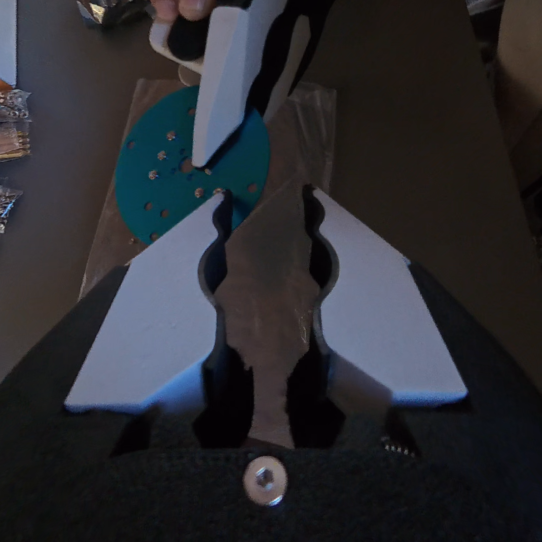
Prompt: In this image, which is closer: the surface at column 195, row 296 or the round teal perforated metal plate located at column 163, row 168?
Response: The surface at column 195, row 296.

Prompt: please estimate depth for the surface at column 130, row 207
A rough figure will do.
Response: Roughly 17 cm.

Prompt: What's the distance to the surface at column 39, row 311 from the camera position? A rough figure will do.
Response: Roughly 29 cm.

